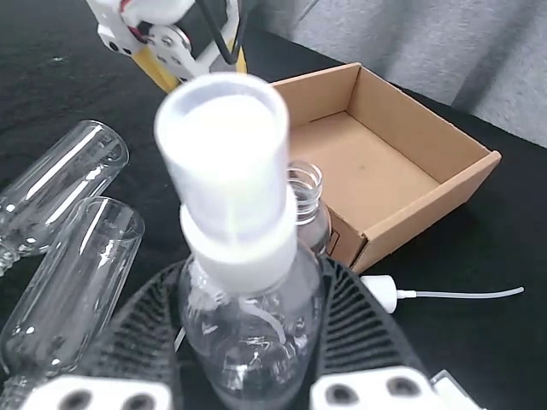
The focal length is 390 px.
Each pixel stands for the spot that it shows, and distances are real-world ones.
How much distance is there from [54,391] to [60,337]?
123mm

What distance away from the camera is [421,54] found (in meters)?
0.431

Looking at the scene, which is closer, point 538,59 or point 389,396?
point 389,396

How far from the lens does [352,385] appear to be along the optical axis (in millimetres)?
78

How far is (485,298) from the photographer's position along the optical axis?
0.842 feet

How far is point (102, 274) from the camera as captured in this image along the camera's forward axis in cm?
20.6

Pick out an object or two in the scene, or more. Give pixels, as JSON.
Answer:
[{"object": "upright clear bottle", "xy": [248, 342]}]

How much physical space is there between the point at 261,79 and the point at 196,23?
0.221 metres

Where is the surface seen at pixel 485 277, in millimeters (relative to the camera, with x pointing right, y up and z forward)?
(148, -53, 267)

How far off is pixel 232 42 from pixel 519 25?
0.310 m

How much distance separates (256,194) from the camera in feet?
0.220

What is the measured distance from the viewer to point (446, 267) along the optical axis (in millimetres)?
268

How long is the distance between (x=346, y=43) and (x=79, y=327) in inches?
16.56

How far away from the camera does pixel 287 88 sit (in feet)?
1.033

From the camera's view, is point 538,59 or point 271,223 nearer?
point 271,223

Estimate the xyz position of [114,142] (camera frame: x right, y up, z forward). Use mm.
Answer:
(-105, 40, 266)

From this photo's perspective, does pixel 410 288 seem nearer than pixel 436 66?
Yes

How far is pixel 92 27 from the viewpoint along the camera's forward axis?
410 mm
